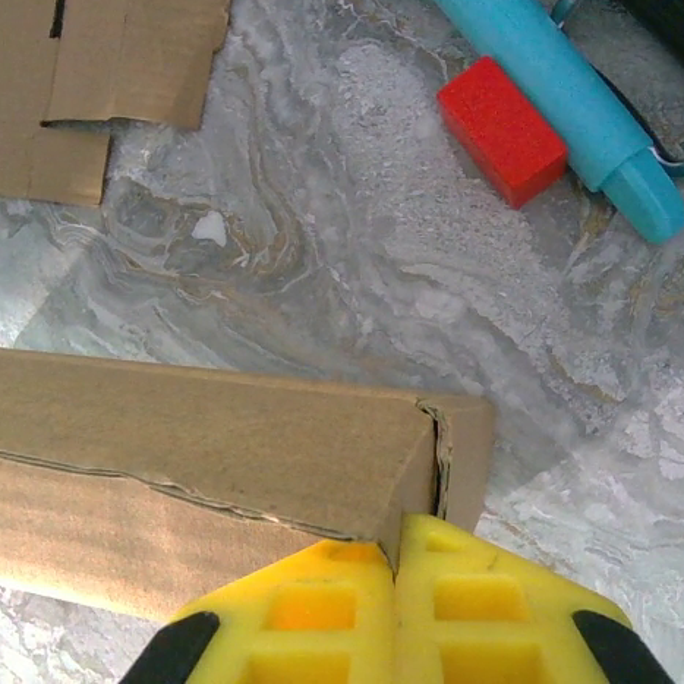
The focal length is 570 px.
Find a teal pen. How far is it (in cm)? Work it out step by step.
Pixel: (498, 16)
Endpoints: (540, 111), (592, 68)
Size in pixels = sqrt((592 - 540)**2 + (111 - 68)**2) = 67 px
True size ~ 2.8 cm
Distance = focal length * true size / size in pixels = 570 * 2.8 / 67 = 23.8 cm
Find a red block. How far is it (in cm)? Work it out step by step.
Pixel: (522, 155)
Endpoints: (457, 78), (547, 186)
Size in pixels = sqrt((547 - 457)**2 + (186 - 78)**2) = 141 px
True size ~ 6.4 cm
Distance = focal length * true size / size in pixels = 570 * 6.4 / 141 = 25.9 cm
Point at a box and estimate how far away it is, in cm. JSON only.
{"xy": [128, 487], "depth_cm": 11.3}
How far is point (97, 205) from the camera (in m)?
0.330
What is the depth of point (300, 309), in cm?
29.5
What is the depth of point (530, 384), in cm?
26.5
